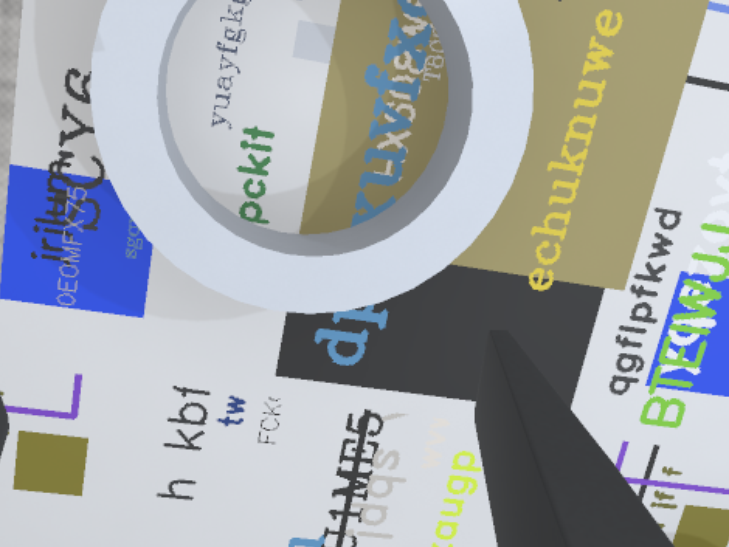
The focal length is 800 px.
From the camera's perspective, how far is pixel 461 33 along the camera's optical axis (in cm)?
19.2

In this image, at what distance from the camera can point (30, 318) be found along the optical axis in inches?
8.62

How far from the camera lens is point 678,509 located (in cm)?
27.0

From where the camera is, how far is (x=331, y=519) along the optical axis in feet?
0.825

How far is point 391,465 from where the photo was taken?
0.249 m

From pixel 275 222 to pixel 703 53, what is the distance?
0.128m

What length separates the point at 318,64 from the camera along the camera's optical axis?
0.212 m

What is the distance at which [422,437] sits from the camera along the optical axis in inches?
9.77

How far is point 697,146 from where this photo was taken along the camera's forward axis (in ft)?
0.770

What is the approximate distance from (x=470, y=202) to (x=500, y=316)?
0.050 metres

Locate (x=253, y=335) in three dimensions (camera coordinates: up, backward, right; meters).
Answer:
(-0.018, -0.230, -0.032)

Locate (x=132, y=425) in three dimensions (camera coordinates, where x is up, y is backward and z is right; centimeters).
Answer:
(-4.5, -23.3, -6.8)

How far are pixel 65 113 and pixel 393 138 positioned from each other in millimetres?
87

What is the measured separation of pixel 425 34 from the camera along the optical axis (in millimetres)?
214

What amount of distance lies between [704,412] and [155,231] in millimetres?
182

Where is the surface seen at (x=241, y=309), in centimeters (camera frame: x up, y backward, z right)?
(-1.0, -22.8, -3.5)
